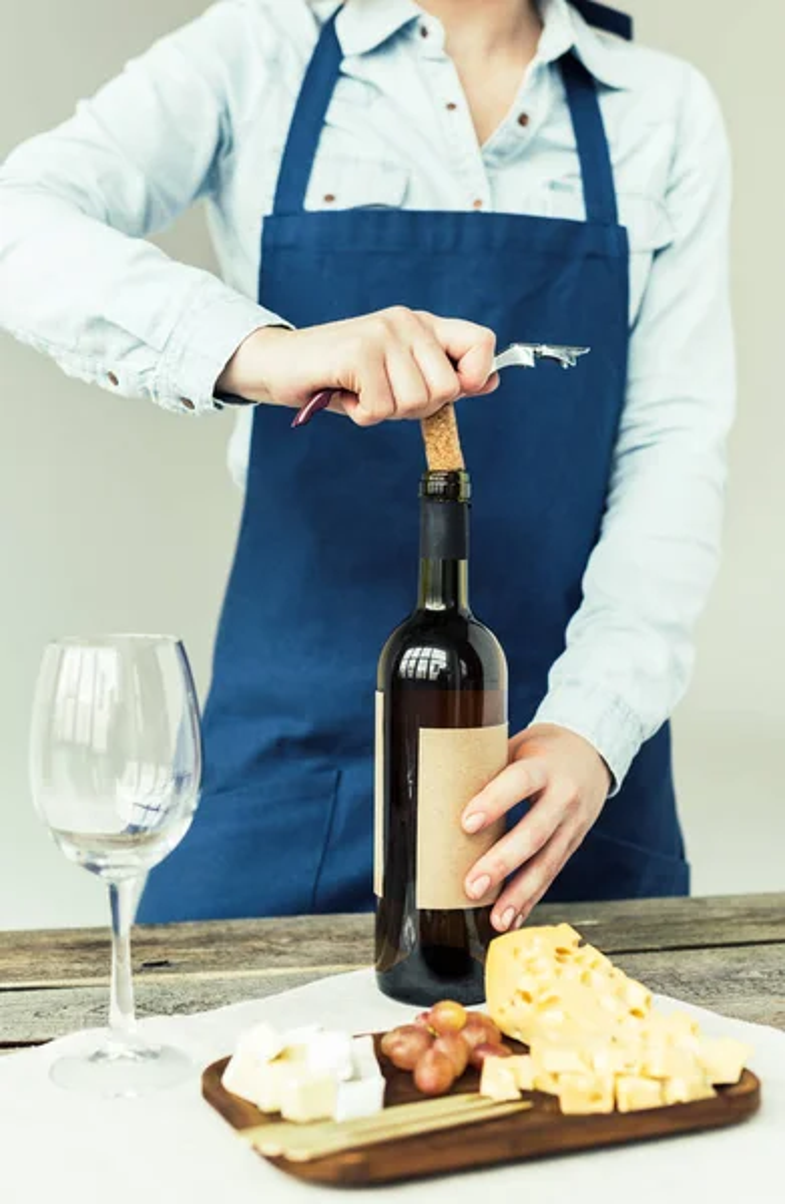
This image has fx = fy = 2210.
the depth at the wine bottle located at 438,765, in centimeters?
The camera is 119.6 centimeters from the wine bottle located at 438,765.

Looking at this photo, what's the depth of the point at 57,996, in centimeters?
126.9 centimeters or so.

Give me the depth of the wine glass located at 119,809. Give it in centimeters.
Its depth is about 109.3 centimeters.

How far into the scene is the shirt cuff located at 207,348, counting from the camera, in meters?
I'd estimate 1.358 meters.

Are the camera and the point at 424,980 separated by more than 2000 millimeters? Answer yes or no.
no

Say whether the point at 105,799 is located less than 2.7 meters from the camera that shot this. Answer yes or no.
yes

